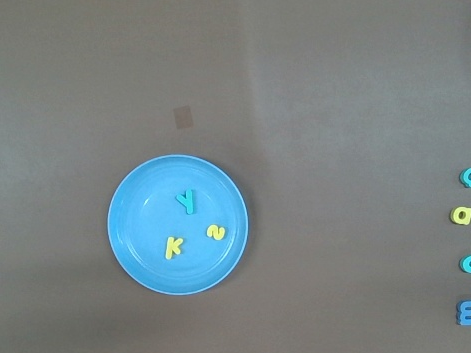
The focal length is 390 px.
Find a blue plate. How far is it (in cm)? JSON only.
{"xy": [172, 198], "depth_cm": 55.8}
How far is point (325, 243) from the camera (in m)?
0.563
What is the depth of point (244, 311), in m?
0.580
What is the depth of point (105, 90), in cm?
54.9
